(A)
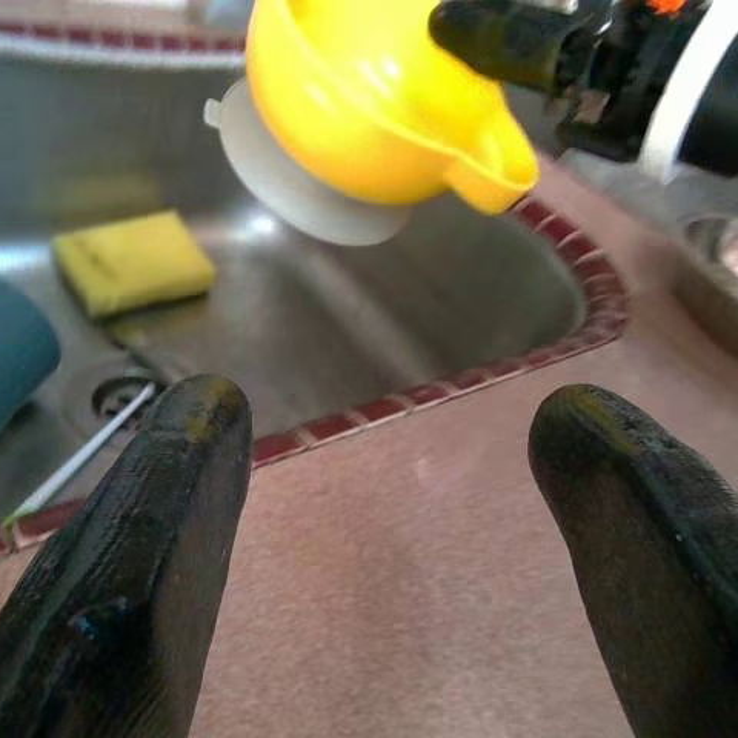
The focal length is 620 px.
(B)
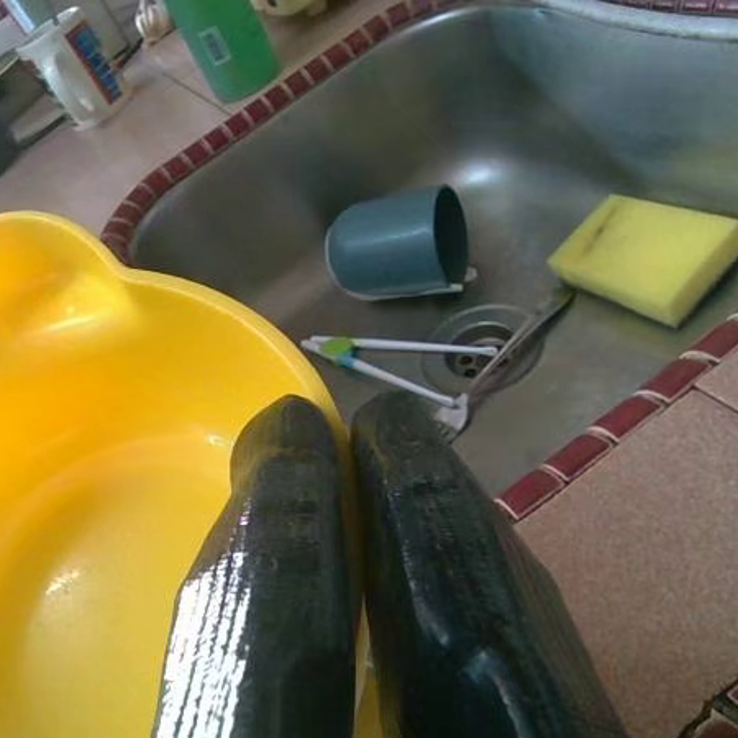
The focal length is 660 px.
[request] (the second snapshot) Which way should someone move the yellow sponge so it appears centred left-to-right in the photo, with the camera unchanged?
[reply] left
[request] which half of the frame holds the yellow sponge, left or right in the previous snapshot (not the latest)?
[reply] left
